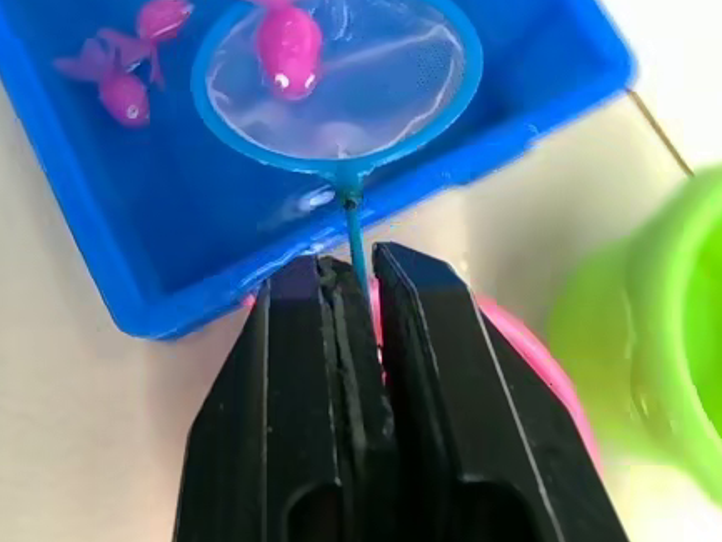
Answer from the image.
depth gap the magenta toy fish at (279,30) vs the spot at (469,366) (cm): 10.8
distance from camera to the spot at (85,214) (cm): 18.7
farther from lens, the spot at (287,331) or the spot at (652,344): spot at (652,344)
depth of the spot at (462,79) (cm): 16.9
the spot at (704,339) distance to camera (cm): 25.6
the spot at (279,321) distance from lens (cm): 7.2
